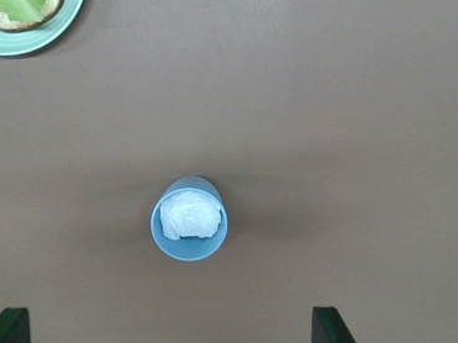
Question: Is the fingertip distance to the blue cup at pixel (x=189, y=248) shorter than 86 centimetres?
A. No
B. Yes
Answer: B

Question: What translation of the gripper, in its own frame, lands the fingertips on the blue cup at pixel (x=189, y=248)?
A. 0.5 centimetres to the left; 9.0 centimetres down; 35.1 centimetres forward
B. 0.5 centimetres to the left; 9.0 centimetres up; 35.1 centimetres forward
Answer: A

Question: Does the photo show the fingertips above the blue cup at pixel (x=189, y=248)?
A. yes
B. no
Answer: B

